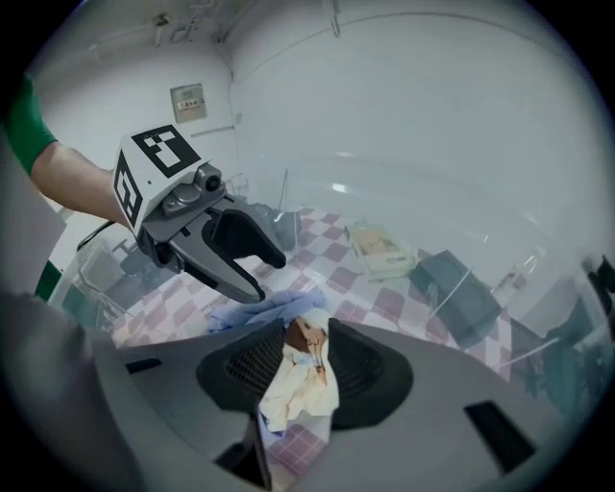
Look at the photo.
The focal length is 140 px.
the surface at (x=281, y=118) to the surface at (x=246, y=180) straight line: 1.3 m.
the surface at (x=304, y=201) to the surface at (x=348, y=310) straight line: 1.7 m.
estimated depth of the surface at (x=189, y=201): 0.1 m.
